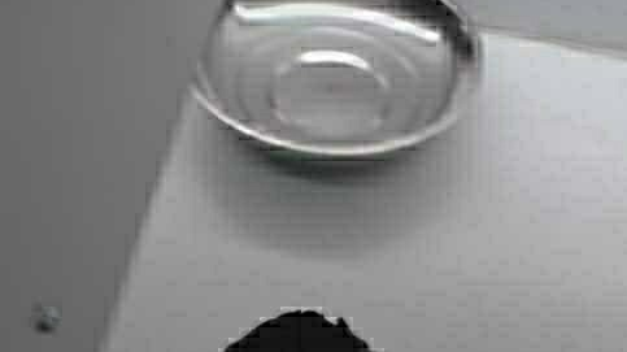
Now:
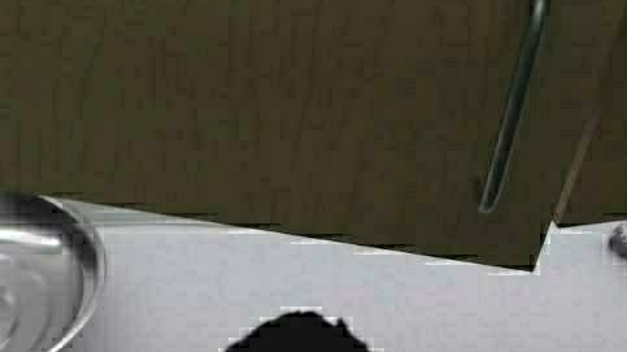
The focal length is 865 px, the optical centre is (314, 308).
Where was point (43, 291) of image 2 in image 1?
[416, 83]
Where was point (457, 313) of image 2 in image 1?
out of view
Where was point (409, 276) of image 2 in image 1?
out of view
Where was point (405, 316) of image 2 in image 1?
out of view
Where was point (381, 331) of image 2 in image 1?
out of view
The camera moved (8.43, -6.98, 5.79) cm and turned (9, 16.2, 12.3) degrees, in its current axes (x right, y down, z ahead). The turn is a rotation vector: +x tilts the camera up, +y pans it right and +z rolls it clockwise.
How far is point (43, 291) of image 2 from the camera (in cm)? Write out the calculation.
In image 1: (416, 83)
Lens distortion: small
With the camera's turn undone = (416, 83) rotated by (-9, -16.2, -12.3) degrees = (136, 231)
Shift in x = 136 - 43 = 93 px
Pixels from centre = 136 - 314 = -178 px
Depth = (focal length * move right - pixels from centre * move ahead) / shift = (865 * 8.43 - (-178) * 5.79) / 93 = (7291.95 - (-1030.62)) / 93 = 8322.57 / 93 = 89.5 cm
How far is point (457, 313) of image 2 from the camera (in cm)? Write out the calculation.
In image 1: out of view, so can't triangulate
Depth ≈ 91.6 cm
